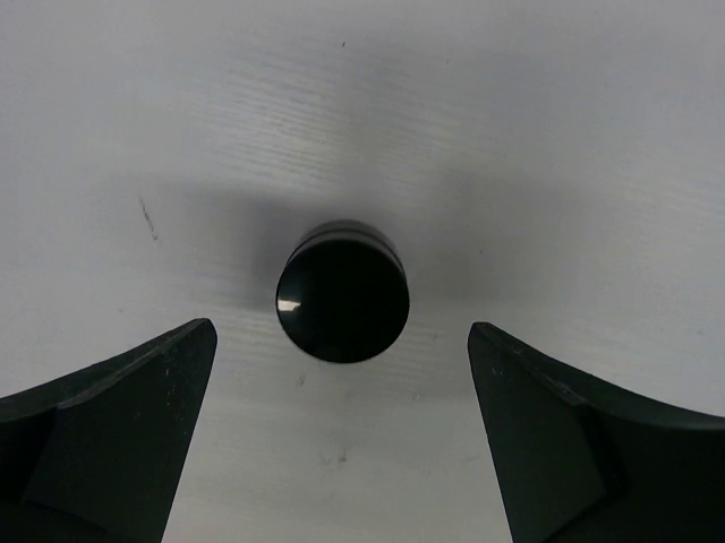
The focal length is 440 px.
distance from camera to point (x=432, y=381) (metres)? 0.20
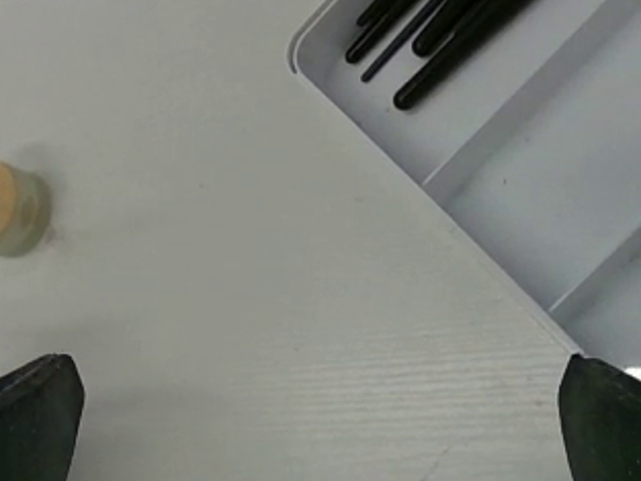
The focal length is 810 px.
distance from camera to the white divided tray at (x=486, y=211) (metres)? 0.38
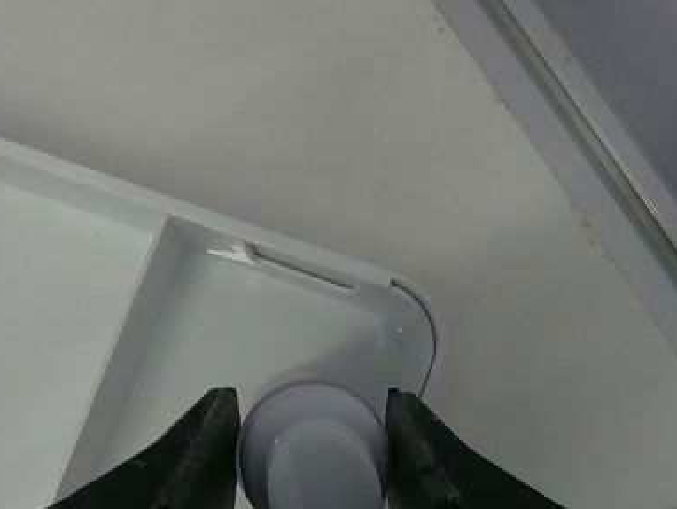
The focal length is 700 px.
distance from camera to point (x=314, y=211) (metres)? 0.23
